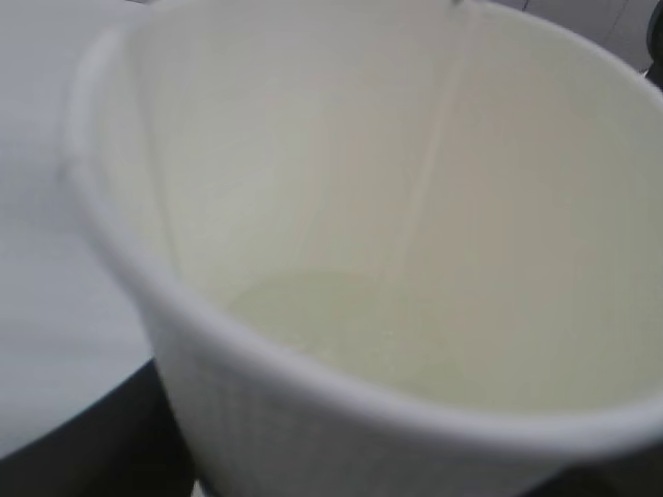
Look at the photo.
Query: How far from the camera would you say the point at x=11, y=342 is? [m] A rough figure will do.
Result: 0.23
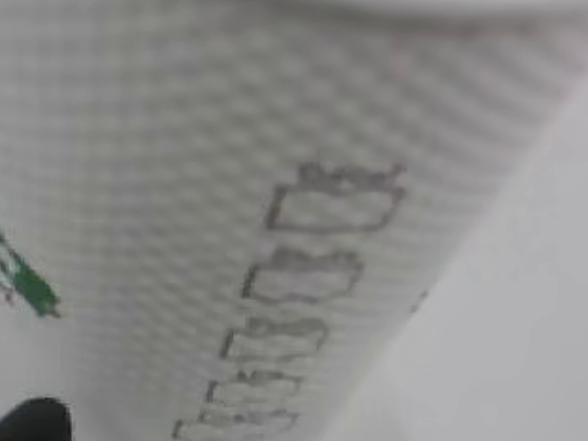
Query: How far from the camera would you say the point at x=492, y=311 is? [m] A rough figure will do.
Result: 0.20
